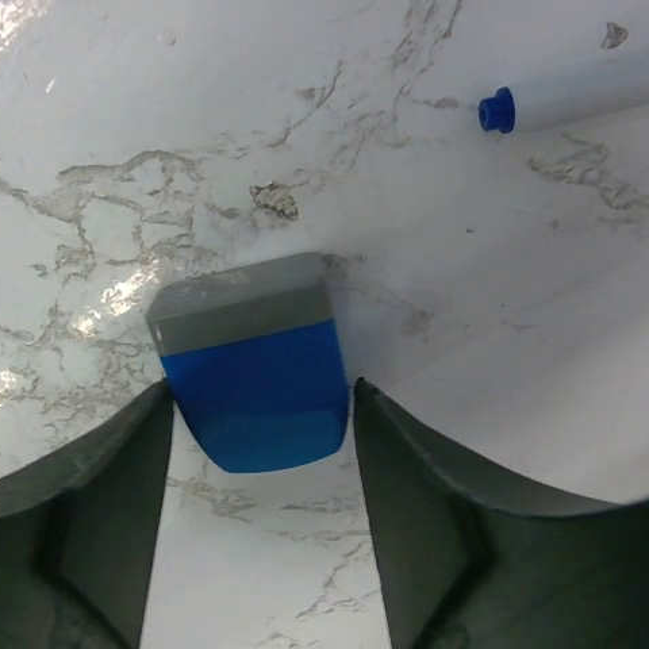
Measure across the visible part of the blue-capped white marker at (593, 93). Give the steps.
True size: about 1.1 cm
Opposite edges: (588, 68), (599, 115)
Size in the image = sqrt((599 - 588)^2 + (115 - 68)^2) = 48 px
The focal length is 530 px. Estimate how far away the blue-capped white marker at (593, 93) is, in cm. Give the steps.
Depth = focal length * true size / size in the image = 530 * 1.1 / 48 = 12.1 cm
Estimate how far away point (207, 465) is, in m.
0.165
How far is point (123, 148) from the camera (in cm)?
12.6
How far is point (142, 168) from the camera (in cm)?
12.8
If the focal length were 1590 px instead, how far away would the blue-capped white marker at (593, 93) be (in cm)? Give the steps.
Depth = focal length * true size / size in the image = 1590 * 1.1 / 48 = 36.4 cm
